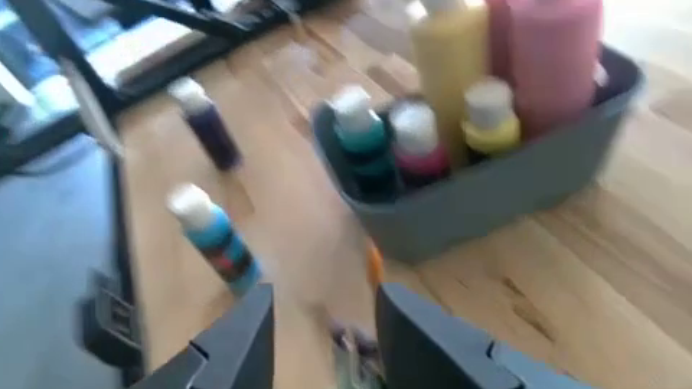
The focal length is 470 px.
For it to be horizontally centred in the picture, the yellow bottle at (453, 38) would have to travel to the left.
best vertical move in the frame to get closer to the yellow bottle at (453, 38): up
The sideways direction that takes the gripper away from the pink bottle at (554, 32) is left.
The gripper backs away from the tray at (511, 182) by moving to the left.
